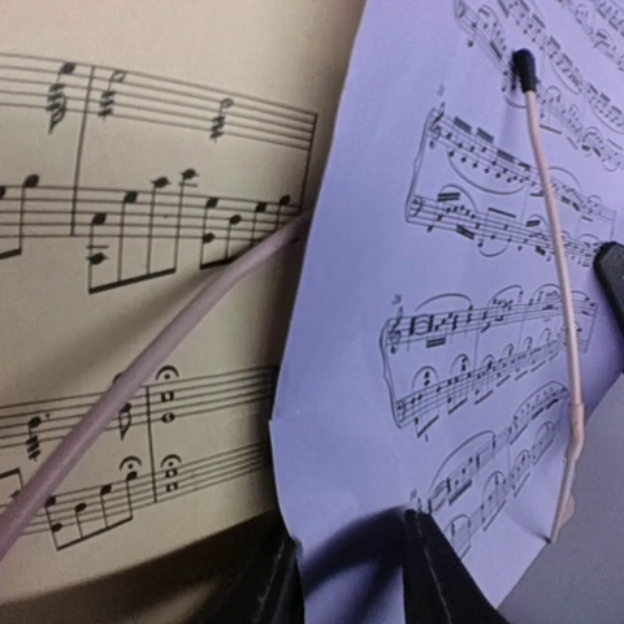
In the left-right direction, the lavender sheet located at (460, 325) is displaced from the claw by 3 cm right.
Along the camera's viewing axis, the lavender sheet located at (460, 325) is 11 cm out.
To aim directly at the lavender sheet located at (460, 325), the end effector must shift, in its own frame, up.
